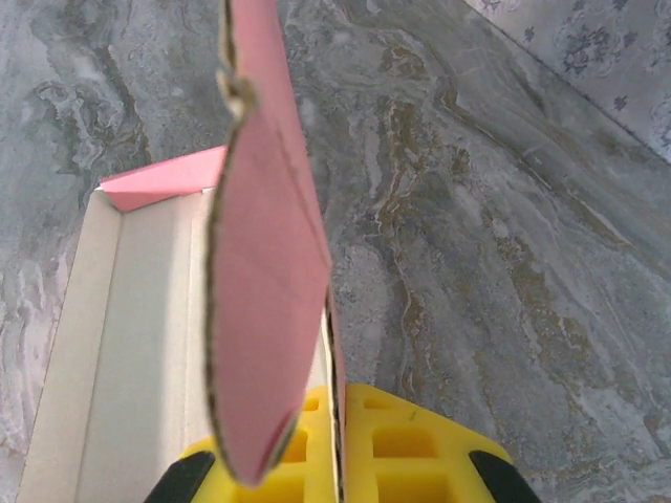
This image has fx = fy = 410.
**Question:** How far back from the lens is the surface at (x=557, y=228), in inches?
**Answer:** It's about 12.8 inches away.

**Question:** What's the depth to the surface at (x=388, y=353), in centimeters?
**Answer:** About 26.4 centimeters.

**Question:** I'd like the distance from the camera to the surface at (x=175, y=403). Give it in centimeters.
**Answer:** The surface at (x=175, y=403) sits about 21.2 centimeters away.

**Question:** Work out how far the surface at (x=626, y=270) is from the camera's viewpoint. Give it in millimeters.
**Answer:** 314 millimeters.

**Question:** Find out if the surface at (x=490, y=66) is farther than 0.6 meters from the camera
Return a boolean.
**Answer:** False

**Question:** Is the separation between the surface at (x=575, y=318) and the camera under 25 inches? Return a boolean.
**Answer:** True

